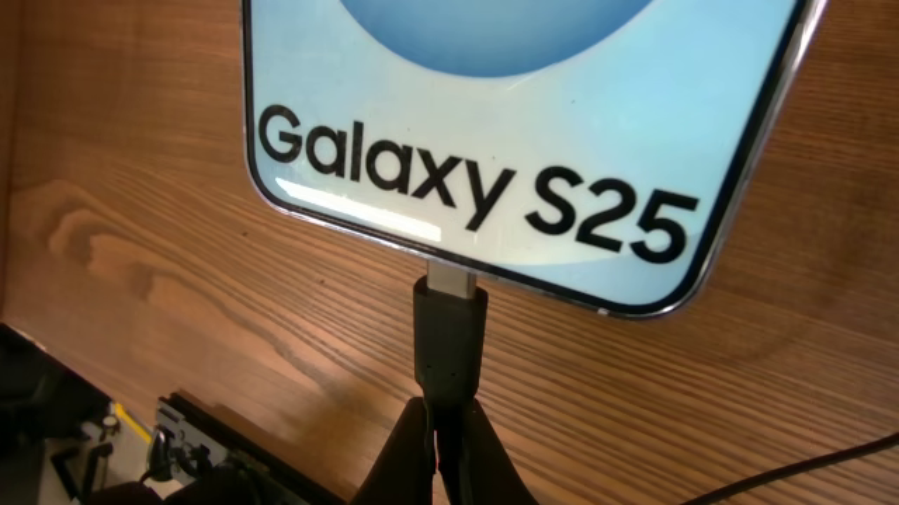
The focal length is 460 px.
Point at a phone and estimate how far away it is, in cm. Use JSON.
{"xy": [520, 138], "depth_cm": 5.3}
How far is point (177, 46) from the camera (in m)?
0.474
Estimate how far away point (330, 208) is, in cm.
6.8
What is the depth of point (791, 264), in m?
0.254
